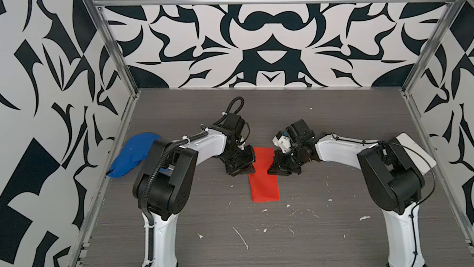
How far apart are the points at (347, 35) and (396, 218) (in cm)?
73.6
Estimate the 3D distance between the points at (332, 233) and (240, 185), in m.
0.318
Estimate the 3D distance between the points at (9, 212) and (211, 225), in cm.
49.0
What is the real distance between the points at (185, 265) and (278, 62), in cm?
79.4
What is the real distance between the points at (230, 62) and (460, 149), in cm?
88.4
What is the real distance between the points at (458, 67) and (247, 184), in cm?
81.4
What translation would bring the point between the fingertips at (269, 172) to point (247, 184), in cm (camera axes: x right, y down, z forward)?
-7.6, 3.4, -3.3
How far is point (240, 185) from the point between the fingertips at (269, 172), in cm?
11.1
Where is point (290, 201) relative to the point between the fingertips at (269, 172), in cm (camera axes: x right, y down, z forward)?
6.3, 8.1, -6.8
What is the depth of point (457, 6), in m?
0.971
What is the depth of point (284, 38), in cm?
111.1
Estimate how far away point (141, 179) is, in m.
0.548
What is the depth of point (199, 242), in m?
0.849
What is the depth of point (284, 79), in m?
1.261
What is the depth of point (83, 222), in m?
0.926
